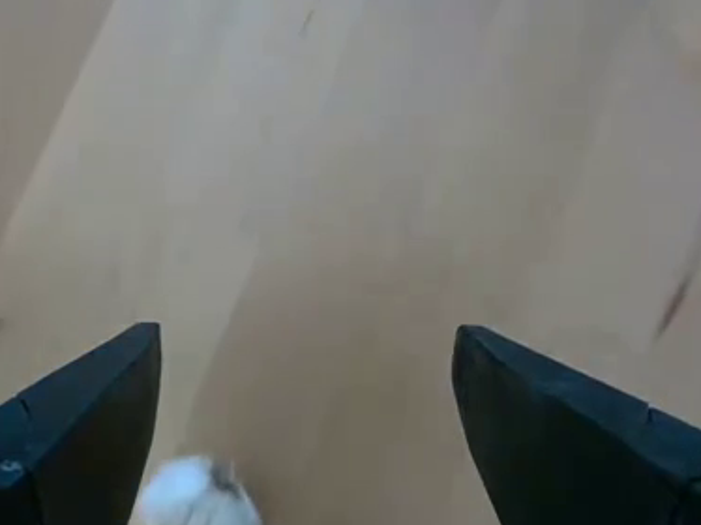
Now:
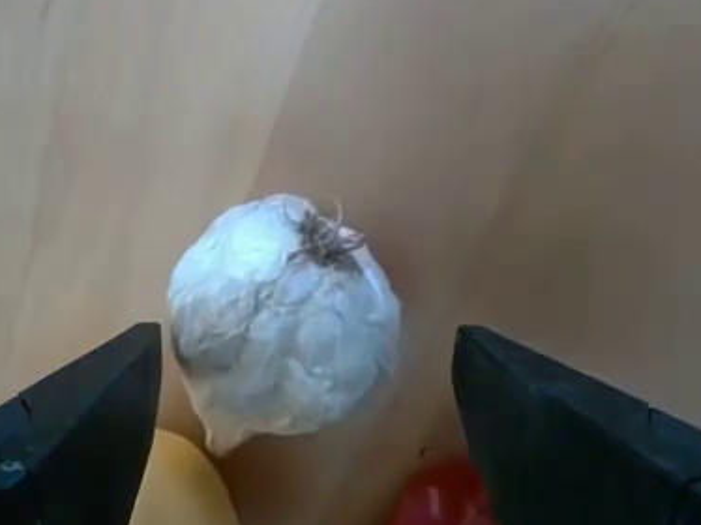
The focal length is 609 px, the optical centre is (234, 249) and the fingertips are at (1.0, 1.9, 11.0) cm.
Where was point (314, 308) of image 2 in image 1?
[218, 516]
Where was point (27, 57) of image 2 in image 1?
[43, 367]
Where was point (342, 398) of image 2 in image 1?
out of view
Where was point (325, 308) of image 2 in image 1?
[224, 516]
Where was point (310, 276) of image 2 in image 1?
[216, 497]
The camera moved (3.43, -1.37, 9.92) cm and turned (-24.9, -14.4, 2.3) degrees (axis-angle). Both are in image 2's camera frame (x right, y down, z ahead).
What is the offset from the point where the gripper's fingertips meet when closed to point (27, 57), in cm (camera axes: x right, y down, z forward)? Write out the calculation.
In image 1: (43, 367)
Lens distortion: small
Corrected for the turn = (43, 367) rotated by (24.9, 14.4, -2.3) degrees = (202, 102)
Shift in x = 202 - 27 = 175 px
Pixels from centre = 202 - 234 = -32 px
Depth = (focal length * move right - pixels from centre * move ahead) / shift = (609 * 3.43 - (-32) * 9.92) / 175 = (2088.87 - (-317.44)) / 175 = 2406.31 / 175 = 13.8 cm
Right of the camera = (x - centre x) * depth / focal length = (27 - 234) * 13.8 / 609 = -4.7 cm
Down from the camera = (y - centre y) * depth / focal length = (57 - 249) * 13.8 / 609 = -4.4 cm
From the fingertips = (right, down, depth) - fingertips = (-4.7, -4.4, 13.8) - (1.0, 1.9, 11.0) = (-5.7, -6.3, 2.8) cm
If I closed now, would that point be between the fingertips? no
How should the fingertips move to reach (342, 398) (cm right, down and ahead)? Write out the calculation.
In image 1: out of view, so can't triangulate
Depth ~ 10.9 cm
Right of the camera = (x - centre x) * depth / focal length = (342 - 234) * 10.9 / 609 = 1.9 cm
Down from the camera = (y - centre y) * depth / focal length = (398 - 249) * 10.9 / 609 = 2.7 cm
From the fingertips = (right, down, depth) - fingertips = (1.9, 2.7, 10.9) - (1.0, 1.9, 11.0) = (0.9, 0.8, -0.1) cm
If I closed now, would that point be between the fingertips? yes
